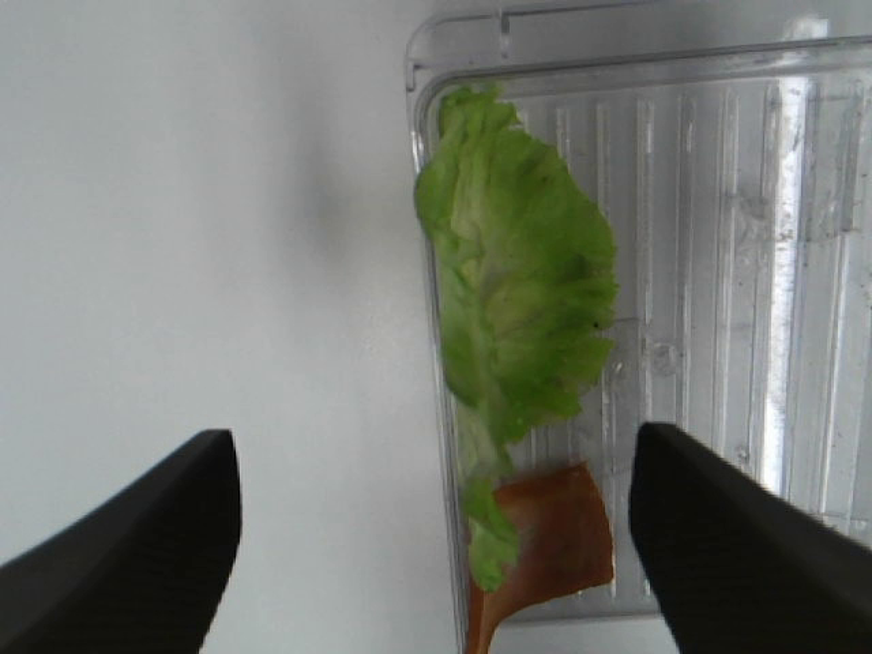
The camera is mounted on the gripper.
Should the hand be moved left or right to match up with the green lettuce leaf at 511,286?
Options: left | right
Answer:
right
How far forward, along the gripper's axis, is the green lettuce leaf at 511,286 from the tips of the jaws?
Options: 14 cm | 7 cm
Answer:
7 cm
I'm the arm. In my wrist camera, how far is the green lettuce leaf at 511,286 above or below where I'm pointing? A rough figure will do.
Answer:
1 cm up.
